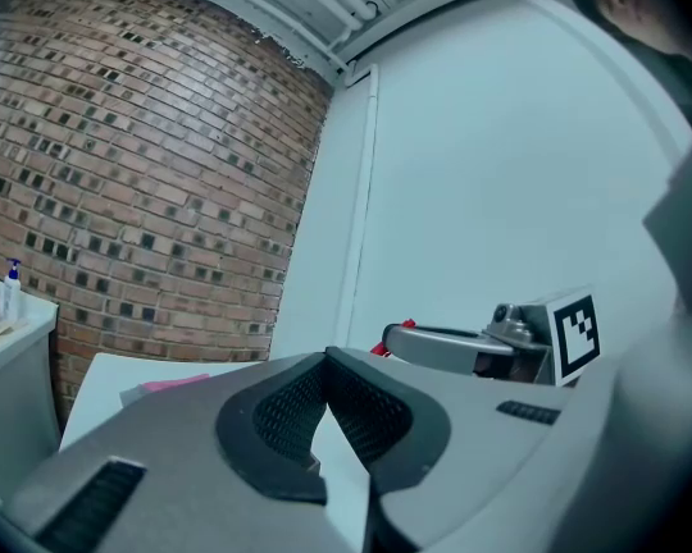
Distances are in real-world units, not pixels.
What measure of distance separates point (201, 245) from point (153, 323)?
0.330 meters

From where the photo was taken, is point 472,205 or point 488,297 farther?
point 472,205

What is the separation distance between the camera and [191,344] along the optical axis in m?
0.569

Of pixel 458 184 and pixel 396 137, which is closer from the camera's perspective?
pixel 458 184

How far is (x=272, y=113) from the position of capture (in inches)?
28.14

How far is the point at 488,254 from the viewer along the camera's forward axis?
38.8 cm

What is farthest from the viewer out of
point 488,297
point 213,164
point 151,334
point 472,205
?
point 213,164

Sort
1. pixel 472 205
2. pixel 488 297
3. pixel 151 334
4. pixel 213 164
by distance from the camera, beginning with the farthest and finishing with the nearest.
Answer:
pixel 213 164
pixel 151 334
pixel 472 205
pixel 488 297

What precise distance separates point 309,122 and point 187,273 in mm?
1006

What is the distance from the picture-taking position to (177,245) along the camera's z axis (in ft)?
1.695

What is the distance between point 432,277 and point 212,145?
89.5 centimetres

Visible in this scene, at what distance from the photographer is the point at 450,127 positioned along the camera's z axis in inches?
19.01

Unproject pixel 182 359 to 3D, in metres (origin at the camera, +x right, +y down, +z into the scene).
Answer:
(-0.585, 0.320, 0.541)

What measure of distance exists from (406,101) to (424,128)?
220mm

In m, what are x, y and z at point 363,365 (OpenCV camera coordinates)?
(0.009, 0.043, 0.091)

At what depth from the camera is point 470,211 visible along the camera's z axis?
1.400 ft

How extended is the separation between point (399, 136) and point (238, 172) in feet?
2.134

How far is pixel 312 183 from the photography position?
0.902 metres

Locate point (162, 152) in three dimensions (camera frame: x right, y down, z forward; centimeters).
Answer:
(-63.7, -42.8, 41.8)

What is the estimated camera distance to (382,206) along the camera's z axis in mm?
597

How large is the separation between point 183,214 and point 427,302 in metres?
0.814

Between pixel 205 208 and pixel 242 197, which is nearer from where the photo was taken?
pixel 205 208

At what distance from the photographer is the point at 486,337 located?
0.508 feet
